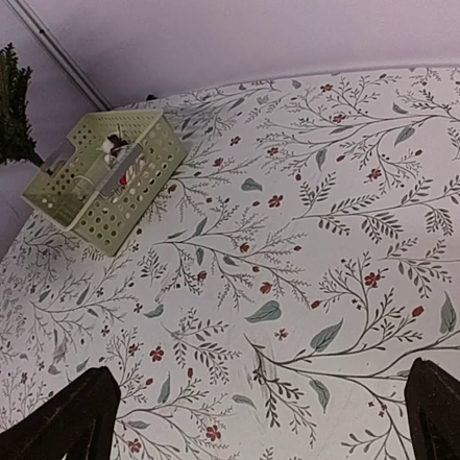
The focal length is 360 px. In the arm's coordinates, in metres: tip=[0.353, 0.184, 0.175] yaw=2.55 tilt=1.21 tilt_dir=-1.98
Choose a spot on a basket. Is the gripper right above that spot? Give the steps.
Basket: at (97, 199)
Where the gripper would land: (364, 428)
Gap right in the picture ≈ -0.257 m
Gap up in the picture ≈ 0.260 m
Picture right, in the arm's axes = (cos(yaw), sin(yaw)) = (cos(2.55), sin(2.55)) = (-0.830, 0.558)
Picture up, in the arm's axes = (-sin(yaw), cos(yaw)) = (-0.558, -0.830)
Move = gap right * picture right + gap up * picture up = -0.257 * (-0.830, 0.558) + 0.260 * (-0.558, -0.830) = (0.068, -0.359) m
Goal = tip + move = (0.353, 0.184) + (0.068, -0.359) = (0.421, -0.175) m
Distance to move = sqrt(0.068^2 + (-0.359)^2) = 0.365 m
Lined up (within 0.02 m)? 0.365 >= 0.02, so no
